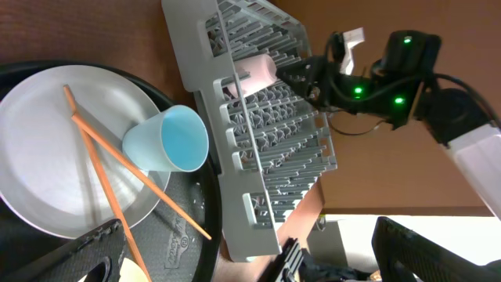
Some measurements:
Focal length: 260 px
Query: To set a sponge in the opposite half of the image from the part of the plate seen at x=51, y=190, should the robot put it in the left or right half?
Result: right
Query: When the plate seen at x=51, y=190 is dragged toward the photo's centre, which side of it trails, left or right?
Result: left
